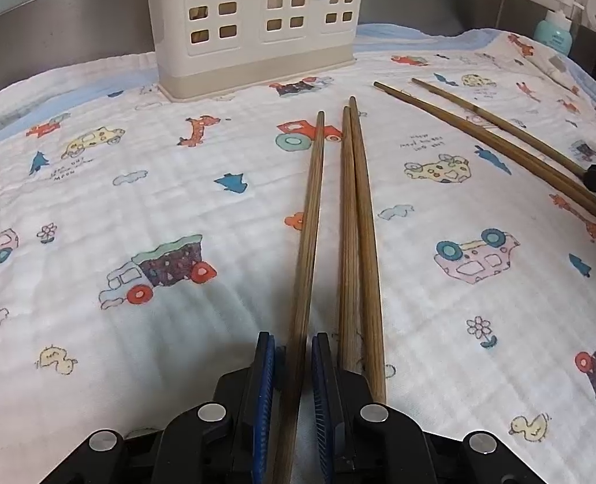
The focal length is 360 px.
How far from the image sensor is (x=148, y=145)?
21.3 cm

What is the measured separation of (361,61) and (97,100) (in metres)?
0.261

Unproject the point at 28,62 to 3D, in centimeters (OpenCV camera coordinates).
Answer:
(-26.7, -18.2, 24.4)

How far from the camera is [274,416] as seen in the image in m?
0.111

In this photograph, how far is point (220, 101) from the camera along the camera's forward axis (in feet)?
0.835

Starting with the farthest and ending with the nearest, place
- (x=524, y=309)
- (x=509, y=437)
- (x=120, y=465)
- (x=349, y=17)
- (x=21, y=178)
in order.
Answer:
1. (x=349, y=17)
2. (x=21, y=178)
3. (x=524, y=309)
4. (x=509, y=437)
5. (x=120, y=465)

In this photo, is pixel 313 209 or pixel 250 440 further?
pixel 313 209

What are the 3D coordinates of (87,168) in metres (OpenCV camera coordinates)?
(-0.135, -0.048, 0.197)

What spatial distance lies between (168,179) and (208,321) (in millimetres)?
95

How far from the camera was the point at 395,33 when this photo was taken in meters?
0.424

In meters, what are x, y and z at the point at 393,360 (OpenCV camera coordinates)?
(0.036, 0.045, 0.127)

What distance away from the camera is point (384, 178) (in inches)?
7.82

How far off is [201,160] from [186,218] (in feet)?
0.160

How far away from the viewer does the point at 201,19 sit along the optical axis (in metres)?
0.215

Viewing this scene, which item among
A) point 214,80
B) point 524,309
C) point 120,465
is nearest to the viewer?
point 120,465

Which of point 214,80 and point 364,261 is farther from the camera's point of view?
point 214,80

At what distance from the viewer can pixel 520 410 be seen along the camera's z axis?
0.360 ft

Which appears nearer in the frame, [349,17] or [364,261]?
[364,261]

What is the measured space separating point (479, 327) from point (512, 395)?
0.111 feet

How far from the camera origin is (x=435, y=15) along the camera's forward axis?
0.460 metres

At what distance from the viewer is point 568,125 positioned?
29.8 centimetres

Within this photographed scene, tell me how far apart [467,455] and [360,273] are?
0.325ft

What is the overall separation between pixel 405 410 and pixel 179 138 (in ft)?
0.668
